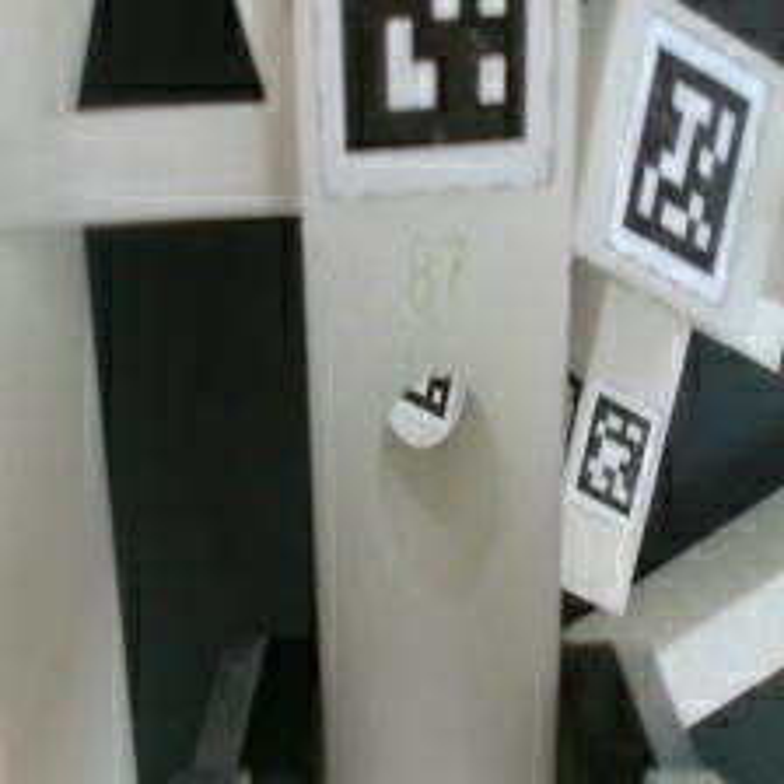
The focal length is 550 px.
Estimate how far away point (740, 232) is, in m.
0.111
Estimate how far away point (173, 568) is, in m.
0.219
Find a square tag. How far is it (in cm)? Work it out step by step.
Pixel: (687, 166)
Opposite edges: (627, 150), (748, 174)
Span in the image = sqrt((748 - 627)^2 + (174 - 150)^2) = 123 px
Physical span ≈ 2.4 cm
Depth = focal length * physical span / span in the image = 550 * 2.4 / 123 = 10.7 cm
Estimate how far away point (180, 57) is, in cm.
19.7
